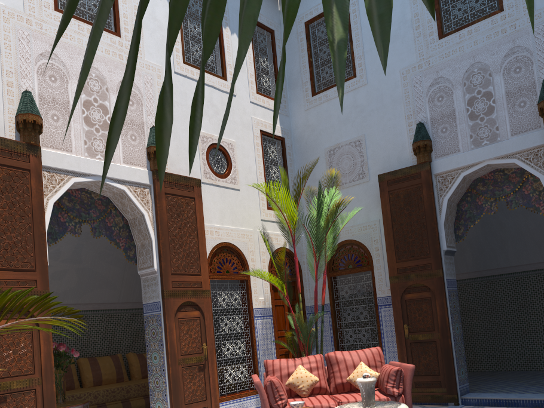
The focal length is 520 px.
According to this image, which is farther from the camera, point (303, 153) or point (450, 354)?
point (303, 153)

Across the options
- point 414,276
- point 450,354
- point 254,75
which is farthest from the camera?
point 254,75

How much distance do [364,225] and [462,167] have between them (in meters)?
1.22

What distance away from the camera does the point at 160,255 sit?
480cm

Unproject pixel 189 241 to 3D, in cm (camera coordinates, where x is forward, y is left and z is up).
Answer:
(511, 80, -36)

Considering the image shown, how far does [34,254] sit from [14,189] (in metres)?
0.50

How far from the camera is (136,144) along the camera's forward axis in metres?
4.98

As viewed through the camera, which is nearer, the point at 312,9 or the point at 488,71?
the point at 488,71

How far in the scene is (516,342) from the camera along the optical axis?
6.93 m

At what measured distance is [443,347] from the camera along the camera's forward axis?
518 centimetres

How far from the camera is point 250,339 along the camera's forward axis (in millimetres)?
5539

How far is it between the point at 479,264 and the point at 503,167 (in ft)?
7.97

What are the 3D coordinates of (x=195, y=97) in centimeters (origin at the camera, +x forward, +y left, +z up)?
(117, 16, 22)

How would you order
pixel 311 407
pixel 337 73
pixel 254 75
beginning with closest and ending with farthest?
pixel 337 73, pixel 311 407, pixel 254 75

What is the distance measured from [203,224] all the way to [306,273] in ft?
5.86

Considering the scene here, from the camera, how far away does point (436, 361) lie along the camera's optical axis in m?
5.21

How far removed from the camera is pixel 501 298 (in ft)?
23.4

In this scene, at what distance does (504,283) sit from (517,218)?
2.93 ft

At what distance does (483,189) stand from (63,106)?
410 cm

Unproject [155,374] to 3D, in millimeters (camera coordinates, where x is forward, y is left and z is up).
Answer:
(4670, 1082, -1578)

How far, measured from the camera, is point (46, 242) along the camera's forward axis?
13.1 feet

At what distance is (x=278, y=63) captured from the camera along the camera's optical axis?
23.1 feet

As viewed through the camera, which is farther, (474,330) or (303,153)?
(474,330)
